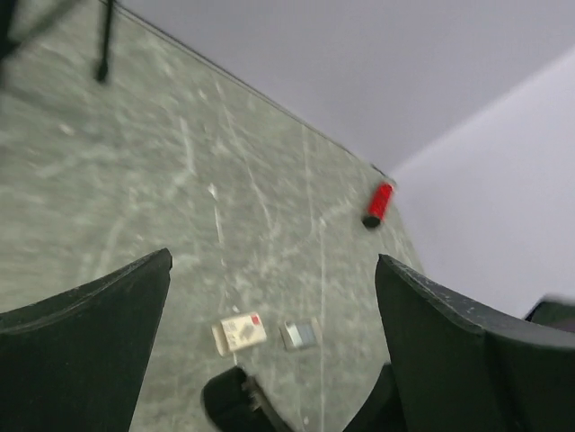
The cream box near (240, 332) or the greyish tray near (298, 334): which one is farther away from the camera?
the greyish tray
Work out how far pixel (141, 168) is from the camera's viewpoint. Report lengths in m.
around 0.401 m
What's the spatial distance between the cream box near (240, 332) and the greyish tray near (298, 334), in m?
around 0.092 m
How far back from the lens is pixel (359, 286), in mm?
around 603 mm
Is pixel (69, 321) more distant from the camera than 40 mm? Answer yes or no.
yes
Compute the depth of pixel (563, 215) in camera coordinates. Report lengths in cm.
around 71.4 cm
